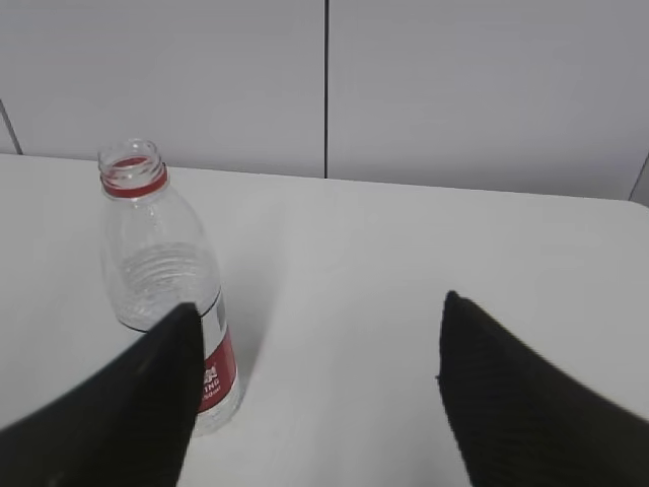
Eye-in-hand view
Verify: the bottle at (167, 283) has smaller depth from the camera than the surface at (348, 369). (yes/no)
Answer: yes
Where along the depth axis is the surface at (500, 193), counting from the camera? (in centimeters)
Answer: The range from the camera to the surface at (500, 193) is 60 centimeters.
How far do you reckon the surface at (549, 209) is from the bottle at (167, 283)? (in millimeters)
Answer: The straight-line distance between the surface at (549, 209) and the bottle at (167, 283) is 456 millimeters.
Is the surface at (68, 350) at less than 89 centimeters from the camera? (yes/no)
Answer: yes
